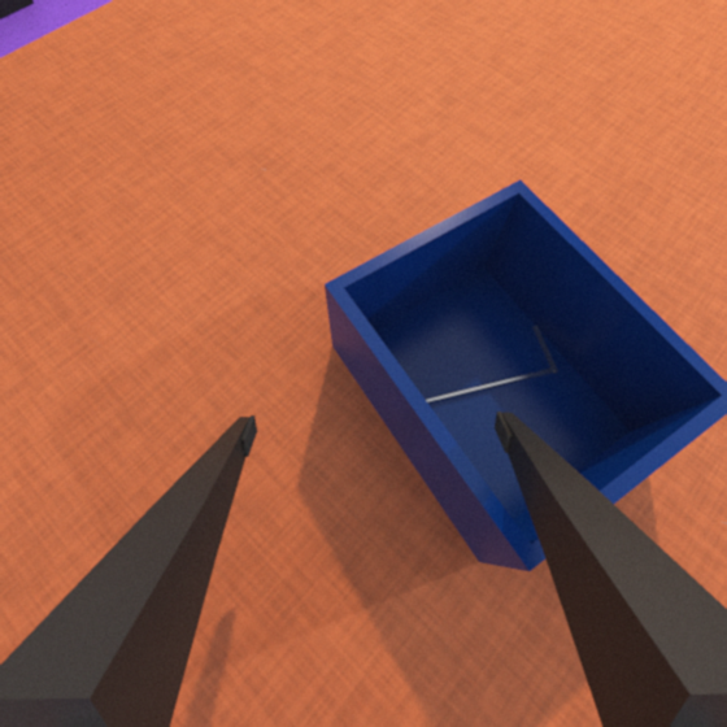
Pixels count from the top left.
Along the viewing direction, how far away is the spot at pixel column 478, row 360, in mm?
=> 248 mm
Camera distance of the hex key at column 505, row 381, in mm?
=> 240 mm
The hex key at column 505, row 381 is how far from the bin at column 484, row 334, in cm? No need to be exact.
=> 3 cm
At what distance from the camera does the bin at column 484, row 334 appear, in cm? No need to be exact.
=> 25 cm
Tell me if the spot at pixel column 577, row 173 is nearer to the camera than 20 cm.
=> no
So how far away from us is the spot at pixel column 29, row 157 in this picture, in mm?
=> 307 mm
